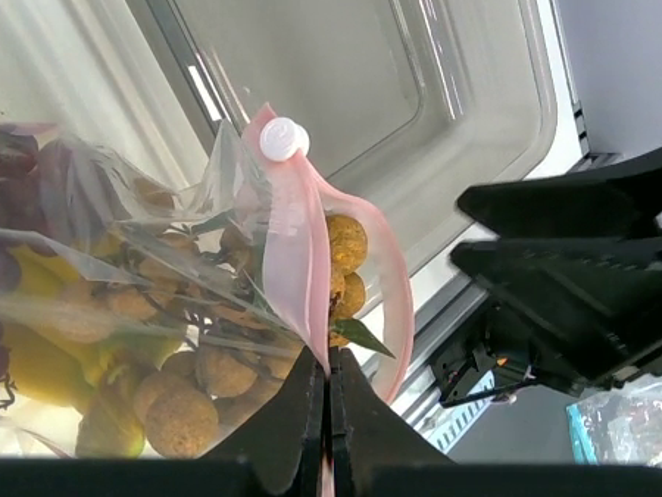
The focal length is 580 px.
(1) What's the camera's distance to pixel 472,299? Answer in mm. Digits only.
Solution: 609
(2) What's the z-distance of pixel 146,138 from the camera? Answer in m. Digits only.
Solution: 0.388
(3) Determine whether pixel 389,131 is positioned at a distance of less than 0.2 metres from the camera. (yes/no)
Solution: no
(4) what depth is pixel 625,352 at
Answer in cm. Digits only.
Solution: 22.7
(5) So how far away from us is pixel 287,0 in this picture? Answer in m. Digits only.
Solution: 0.436
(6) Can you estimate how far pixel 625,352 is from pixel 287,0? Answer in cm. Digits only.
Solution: 34.3
